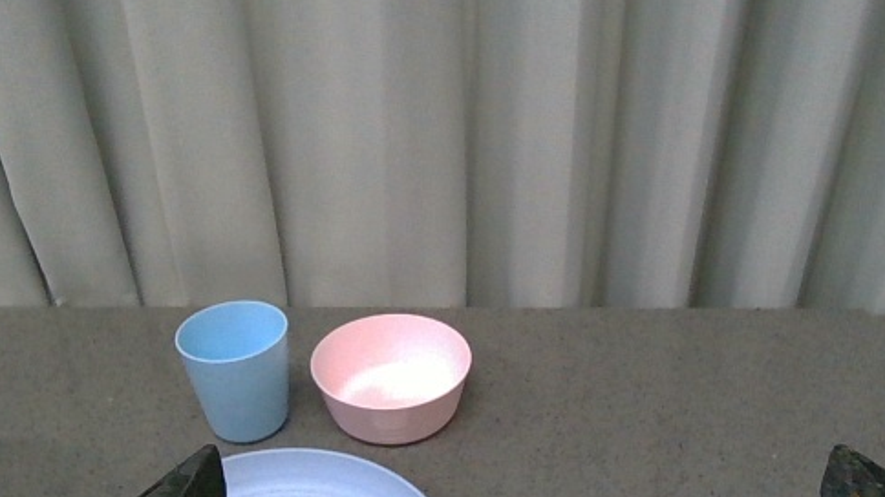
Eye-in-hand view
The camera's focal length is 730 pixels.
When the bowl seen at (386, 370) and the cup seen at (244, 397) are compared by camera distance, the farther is the bowl.
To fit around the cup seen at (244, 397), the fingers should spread 6.9 centimetres.
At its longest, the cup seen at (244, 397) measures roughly 10.4 centimetres.
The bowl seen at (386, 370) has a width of 11.3 centimetres.
